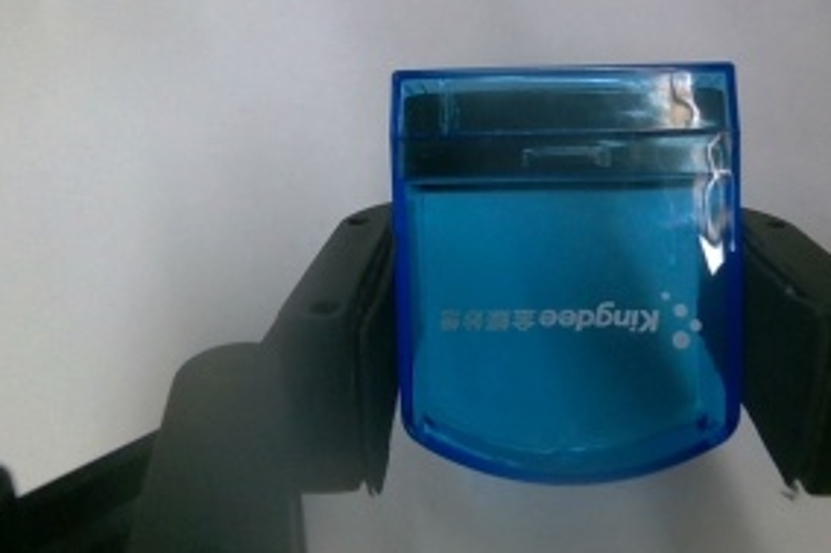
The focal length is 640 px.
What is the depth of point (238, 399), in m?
0.062
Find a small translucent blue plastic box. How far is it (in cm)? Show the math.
Position in the image: (563, 302)
Edges: (563, 69), (574, 481)
Size in pixels = √((574 − 563)² + (481 − 69)²) = 412 px
Real size ≈ 5.3 cm
Depth = focal length × real size / size in pixels = 640 × 5.3 / 412 = 8.2 cm
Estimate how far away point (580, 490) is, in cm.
13.0
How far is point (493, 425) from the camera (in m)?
0.081
